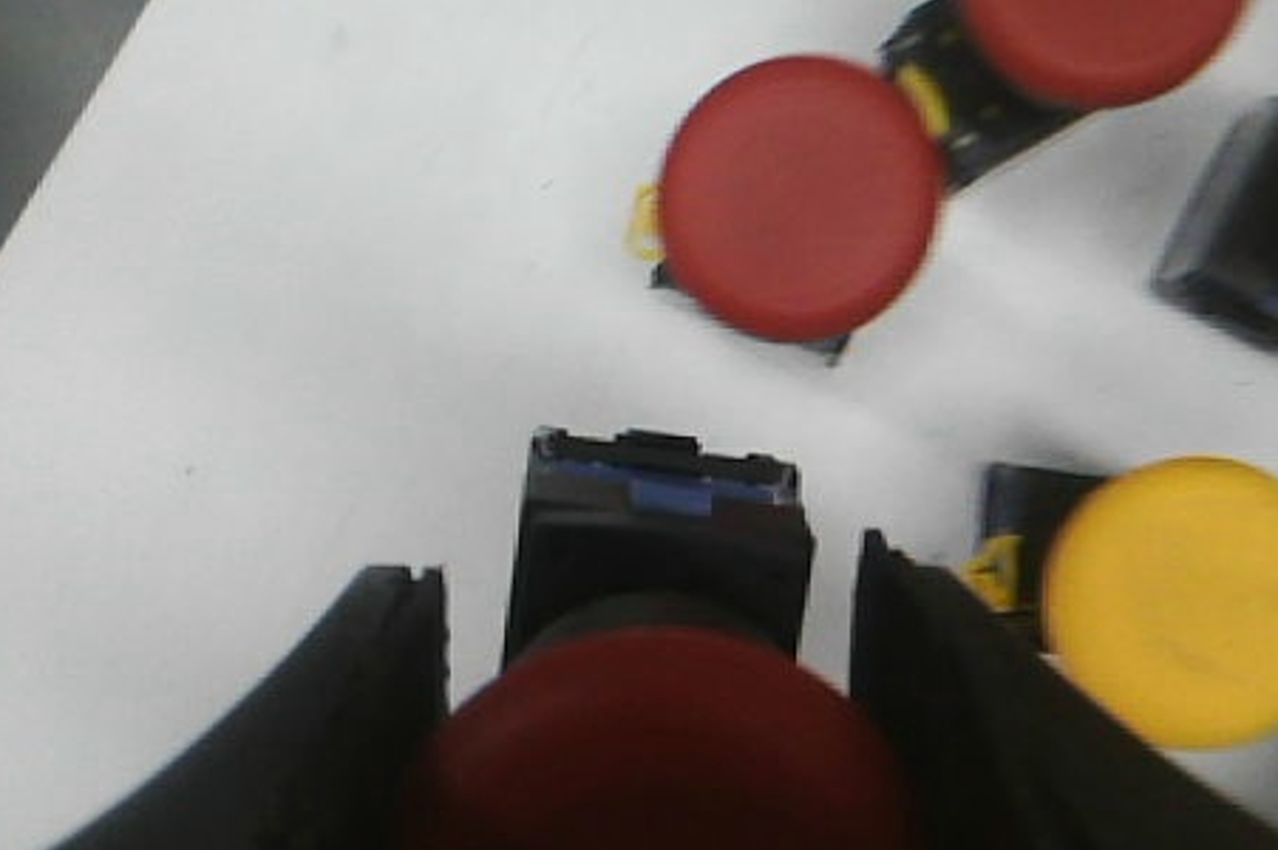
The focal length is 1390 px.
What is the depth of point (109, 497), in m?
0.262
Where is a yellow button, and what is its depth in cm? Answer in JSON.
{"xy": [1200, 602], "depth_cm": 18.1}
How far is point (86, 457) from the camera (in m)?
0.262
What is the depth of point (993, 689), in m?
0.097
